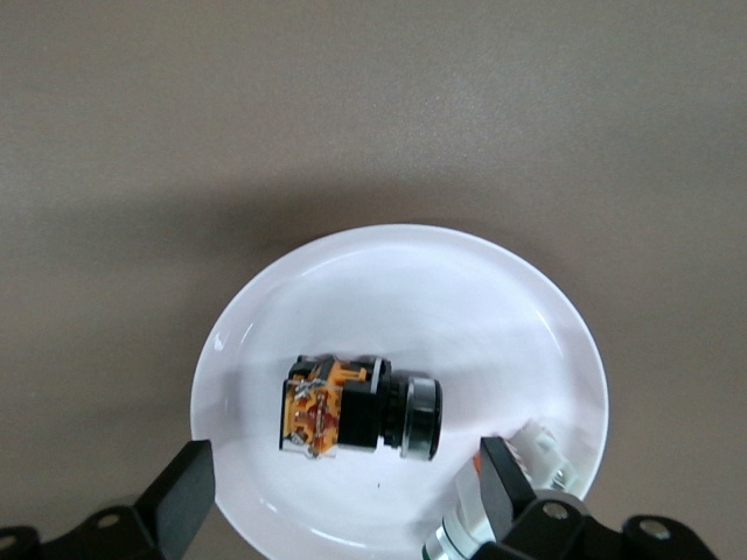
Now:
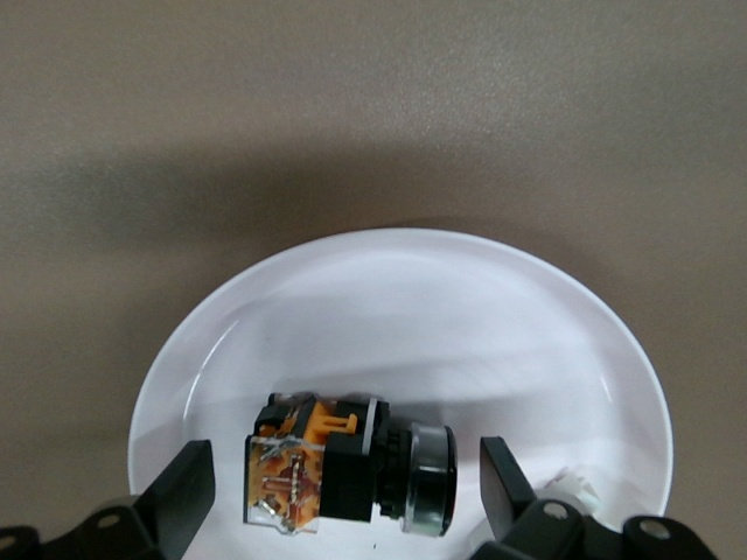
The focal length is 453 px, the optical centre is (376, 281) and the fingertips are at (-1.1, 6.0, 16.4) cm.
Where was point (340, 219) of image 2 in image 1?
[352, 220]
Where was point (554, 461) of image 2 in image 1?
[522, 414]
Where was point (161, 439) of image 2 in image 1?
[215, 391]
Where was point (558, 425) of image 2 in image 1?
[525, 386]
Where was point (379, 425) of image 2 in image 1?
[384, 374]
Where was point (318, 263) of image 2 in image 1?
[335, 252]
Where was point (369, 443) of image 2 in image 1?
[376, 385]
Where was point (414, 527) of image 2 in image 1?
[409, 454]
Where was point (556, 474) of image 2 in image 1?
[523, 424]
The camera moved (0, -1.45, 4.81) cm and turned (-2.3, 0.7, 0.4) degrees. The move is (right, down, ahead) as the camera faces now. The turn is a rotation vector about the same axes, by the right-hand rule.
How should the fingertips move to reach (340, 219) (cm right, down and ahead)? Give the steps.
Same point in image 1: (352, 220)
Lens distortion: small, but there's too little parallax to triangulate reliably
Estimated depth ≈ 14.9 cm
Right of the camera = (x − centre x) × depth / focal length = (340 − 376) × 14.9 / 453 = -1.2 cm
Down from the camera = (y − centre y) × depth / focal length = (219 − 281) × 14.9 / 453 = -2.0 cm
Offset = (right, down, depth) − fingertips = (-1.2, -2.0, 14.9) − (-1.1, 6.0, 16.4) = (-0.1, -8.0, -1.5) cm
If I closed now, would that point be between the fingertips? no
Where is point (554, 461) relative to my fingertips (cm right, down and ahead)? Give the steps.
Same point in image 1: (522, 414)
Lens distortion: small
Without the rotation = (522, 414) rotated by (2.3, -0.7, -0.4) degrees = (515, 393)
Parallax in y = 393 − 461 = -68 px
Pixels from centre = 393 − 281 = 112 px
Depth = (focal length × move down − pixels from centre × move ahead) / parallax = (453 × (-1.45) − 112 × 4.81) / (-68) = (-656.85 − 538.72) / (-68) = -1195.57 / (-68) = 17.6 cm
Right of the camera = (x − centre x) × depth / focal length = (554 − 376) × 17.6 / 453 = 6.9 cm
Down from the camera = (y − centre y) × depth / focal length = (461 − 281) × 17.6 / 453 = 7.0 cm
Offset = (right, down, depth) − fingertips = (6.9, 7.0, 17.6) − (-1.1, 6.0, 16.4) = (8.0, 1.0, 1.2) cm
If I closed now, would that point be between the fingertips? no
